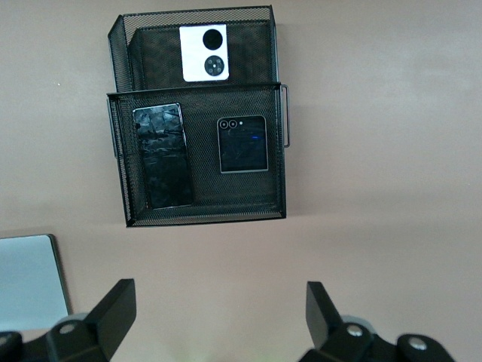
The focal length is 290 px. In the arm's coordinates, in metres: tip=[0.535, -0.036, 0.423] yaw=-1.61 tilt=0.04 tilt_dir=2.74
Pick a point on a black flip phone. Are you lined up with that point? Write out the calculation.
Black flip phone: pixel (242, 143)
Where the gripper would land: (238, 179)
Error right in the image: about 0.009 m
Error up in the image: about 0.075 m
Image right, in the arm's axes = (cos(yaw), sin(yaw)) = (cos(-1.61), sin(-1.61)) = (-0.039, -0.999)
Image up, in the arm's axes = (-sin(yaw), cos(yaw)) = (0.999, -0.039)
Move = error right * image right + error up * image up = 0.009 * (-0.039, -0.999) + 0.075 * (0.999, -0.039) = (0.075, -0.012) m
Goal = tip + move = (0.535, -0.036) + (0.075, -0.012) = (0.610, -0.048) m
Length of the move = sqrt(0.075^2 + (-0.012)^2) = 0.076 m
Lined up (within 0.02 m)? 0.076 >= 0.02, so no
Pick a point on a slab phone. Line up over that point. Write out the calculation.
Slab phone: pixel (163, 155)
Where the gripper would land: (238, 179)
Error right in the image: about -0.111 m
Error up in the image: about 0.058 m
Image right, in the arm's axes = (cos(yaw), sin(yaw)) = (cos(-1.61), sin(-1.61)) = (-0.039, -0.999)
Image up, in the arm's axes = (-sin(yaw), cos(yaw)) = (0.999, -0.039)
Move = error right * image right + error up * image up = -0.111 * (-0.039, -0.999) + 0.058 * (0.999, -0.039) = (0.062, 0.109) m
Goal = tip + move = (0.535, -0.036) + (0.062, 0.109) = (0.597, 0.073) m
Length of the move = sqrt(0.062^2 + 0.109^2) = 0.125 m
Already lined up (within 0.02 m)? 0.125 >= 0.02, so no
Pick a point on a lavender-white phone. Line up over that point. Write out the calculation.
Lavender-white phone: pixel (205, 53)
Where the gripper would land: (238, 179)
Error right in the image: about -0.049 m
Error up in the image: about 0.219 m
Image right, in the arm's axes = (cos(yaw), sin(yaw)) = (cos(-1.61), sin(-1.61)) = (-0.039, -0.999)
Image up, in the arm's axes = (-sin(yaw), cos(yaw)) = (0.999, -0.039)
Move = error right * image right + error up * image up = -0.049 * (-0.039, -0.999) + 0.219 * (0.999, -0.039) = (0.221, 0.040) m
Goal = tip + move = (0.535, -0.036) + (0.221, 0.040) = (0.756, 0.004) m
Length of the move = sqrt(0.221^2 + 0.040^2) = 0.225 m
Already lined up (within 0.02 m)? 0.225 >= 0.02, so no
